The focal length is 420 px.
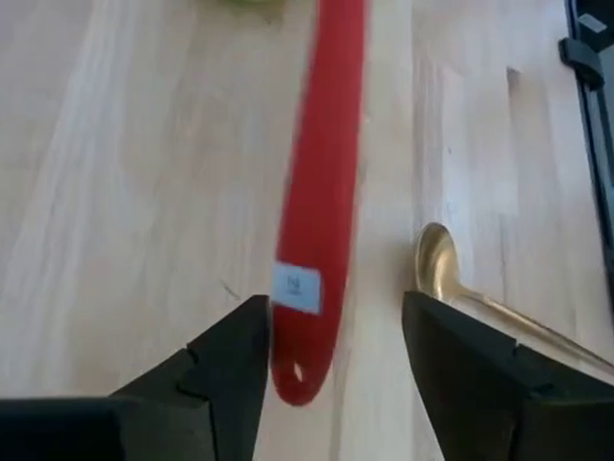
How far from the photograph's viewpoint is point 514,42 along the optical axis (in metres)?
0.34

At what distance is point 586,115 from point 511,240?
176mm

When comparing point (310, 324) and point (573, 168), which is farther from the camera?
point (573, 168)

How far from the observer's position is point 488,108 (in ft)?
0.99

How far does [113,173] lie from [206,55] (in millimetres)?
80

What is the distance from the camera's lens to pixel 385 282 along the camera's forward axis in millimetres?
219

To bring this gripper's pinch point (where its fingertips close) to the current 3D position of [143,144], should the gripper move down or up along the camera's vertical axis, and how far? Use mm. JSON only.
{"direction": "up", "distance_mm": 58}

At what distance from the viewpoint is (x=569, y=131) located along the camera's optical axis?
1.126ft

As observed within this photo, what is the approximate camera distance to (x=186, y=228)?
0.586ft

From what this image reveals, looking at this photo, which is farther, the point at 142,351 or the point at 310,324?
the point at 142,351

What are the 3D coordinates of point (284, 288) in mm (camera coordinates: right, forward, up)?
(-5, 97, -14)

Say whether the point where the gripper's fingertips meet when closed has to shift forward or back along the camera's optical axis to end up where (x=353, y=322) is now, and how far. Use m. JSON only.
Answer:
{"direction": "forward", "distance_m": 0.094}

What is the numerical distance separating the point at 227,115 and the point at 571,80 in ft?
1.06

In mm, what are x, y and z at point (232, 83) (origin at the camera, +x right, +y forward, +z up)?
(-38, 210, 74)

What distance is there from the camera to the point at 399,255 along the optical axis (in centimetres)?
22.8

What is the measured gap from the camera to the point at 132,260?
0.542 feet

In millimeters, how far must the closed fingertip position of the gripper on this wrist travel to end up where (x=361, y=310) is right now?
102

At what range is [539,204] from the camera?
0.976 ft

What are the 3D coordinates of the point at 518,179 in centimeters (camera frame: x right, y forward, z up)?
(14.9, 29.5, 3.5)

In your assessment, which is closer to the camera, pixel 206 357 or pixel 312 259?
pixel 206 357

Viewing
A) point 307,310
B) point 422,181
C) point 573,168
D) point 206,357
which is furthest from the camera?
point 573,168

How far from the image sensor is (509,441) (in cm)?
6.3

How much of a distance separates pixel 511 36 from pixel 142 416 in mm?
396

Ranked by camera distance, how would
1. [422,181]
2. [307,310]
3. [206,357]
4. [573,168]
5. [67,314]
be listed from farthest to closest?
[573,168] → [422,181] → [67,314] → [307,310] → [206,357]

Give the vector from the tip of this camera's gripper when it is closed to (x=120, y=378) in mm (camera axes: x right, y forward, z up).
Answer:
(-77, 42, -35)

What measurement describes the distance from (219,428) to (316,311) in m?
0.04
